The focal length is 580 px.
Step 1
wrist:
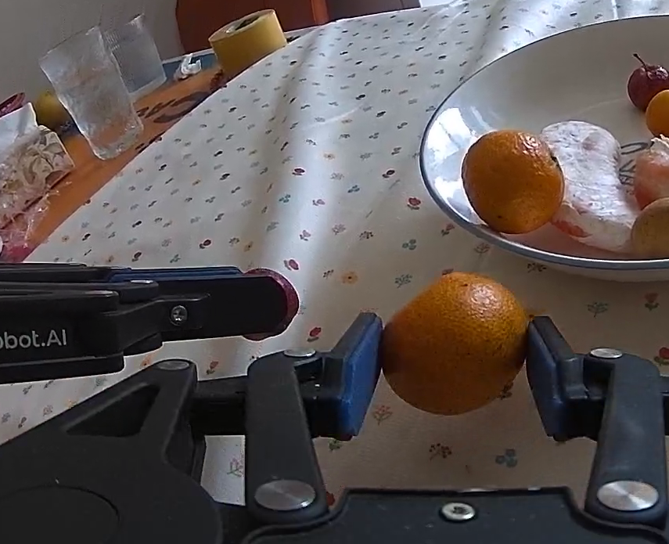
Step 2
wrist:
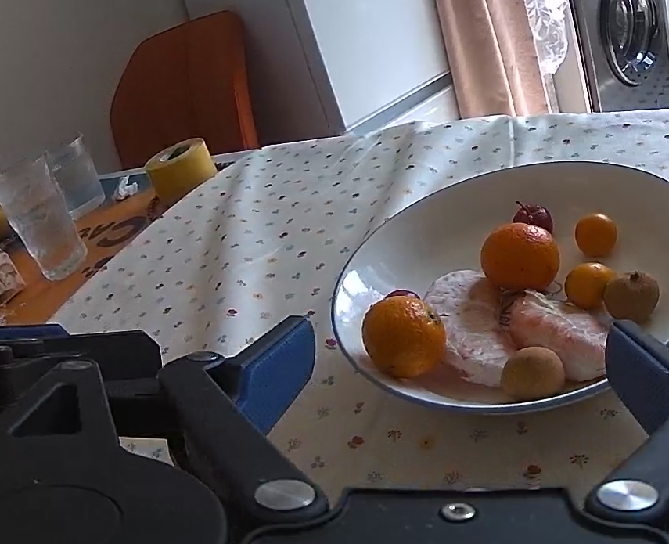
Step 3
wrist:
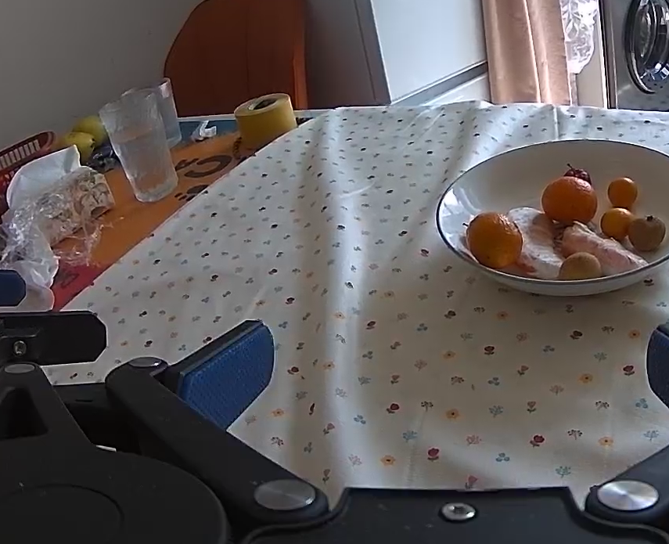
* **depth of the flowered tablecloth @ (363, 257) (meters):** 0.473
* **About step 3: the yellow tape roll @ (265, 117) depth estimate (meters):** 0.733
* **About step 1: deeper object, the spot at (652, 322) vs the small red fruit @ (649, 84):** small red fruit @ (649, 84)
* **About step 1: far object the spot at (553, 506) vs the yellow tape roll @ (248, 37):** yellow tape roll @ (248, 37)
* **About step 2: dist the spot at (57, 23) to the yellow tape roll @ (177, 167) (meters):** 0.885
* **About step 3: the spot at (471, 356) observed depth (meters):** 0.352
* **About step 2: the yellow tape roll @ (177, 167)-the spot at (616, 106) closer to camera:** yellow tape roll @ (177, 167)
